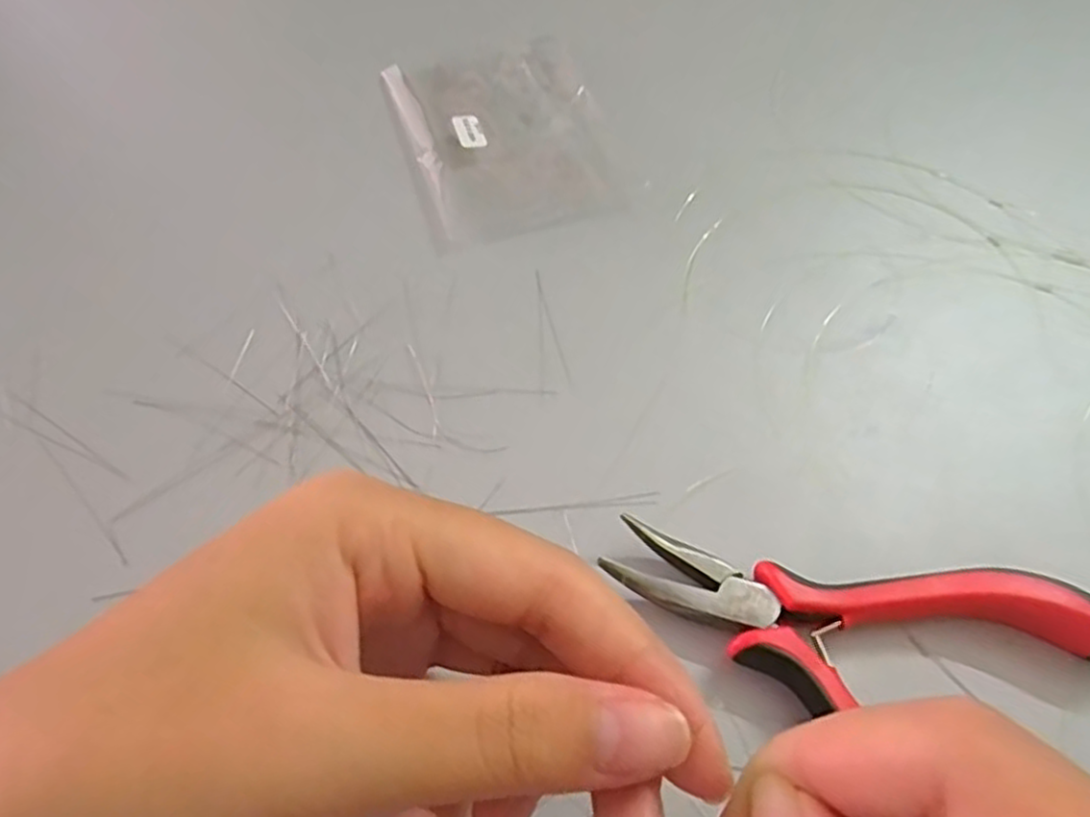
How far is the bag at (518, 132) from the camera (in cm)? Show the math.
Endpoints: (407, 163), (599, 113)
Real span ≈ 7.7 cm
Span in pixels = √((599 - 407)² + (163 - 113)²) = 198 px
Focal length ≈ 740 px
Distance = focal length · real span / span in pixels = 740 · 7.7 / 198 = 28.8 cm
